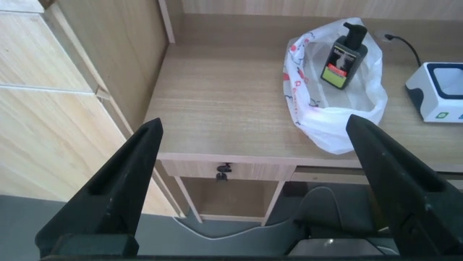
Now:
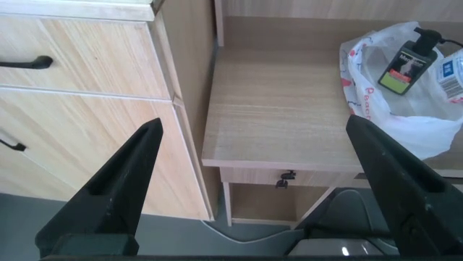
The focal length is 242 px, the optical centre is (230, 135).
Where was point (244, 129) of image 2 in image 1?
[181, 122]
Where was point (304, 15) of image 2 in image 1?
[258, 12]
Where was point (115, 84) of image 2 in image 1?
[35, 77]
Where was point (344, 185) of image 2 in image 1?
[290, 178]
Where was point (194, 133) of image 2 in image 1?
[135, 126]
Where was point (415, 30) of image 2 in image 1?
[345, 25]
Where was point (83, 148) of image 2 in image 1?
[31, 143]
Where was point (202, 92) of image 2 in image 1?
[145, 87]
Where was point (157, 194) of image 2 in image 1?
hidden
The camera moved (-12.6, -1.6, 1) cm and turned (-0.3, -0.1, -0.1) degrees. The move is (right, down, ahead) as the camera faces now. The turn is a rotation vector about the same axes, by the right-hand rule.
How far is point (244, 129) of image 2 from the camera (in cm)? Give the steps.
Match in image 1: (181, 122)
Lens distortion: small
Corrected for the turn = (181, 122) rotated by (0.3, 0.1, 0.1) degrees = (181, 121)
Shift in x = 181 - 244 = -63 px
Pixels from centre = 181 - 230 = -49 px
Depth = (focal length * move right - pixels from centre * move ahead) / shift = (242 * (-12.6) - (-49) * 1) / (-63) = (-3049.2 - (-49)) / (-63) = -3000.2 / (-63) = 47.6 cm
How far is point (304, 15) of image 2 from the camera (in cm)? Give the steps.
Match in image 1: (258, 12)
Lens distortion: small
Corrected for the turn = (258, 12) rotated by (0.3, 0.1, 0.1) degrees = (259, 10)
Shift in x = 259 - 304 = -45 px
Pixels from centre = 259 - 230 = 29 px
Depth = (focal length * move right - pixels from centre * move ahead) / shift = (242 * (-12.6) - 29 * 1) / (-45) = (-3049.2 - 29) / (-45) = -3078.2 / (-45) = 68.4 cm
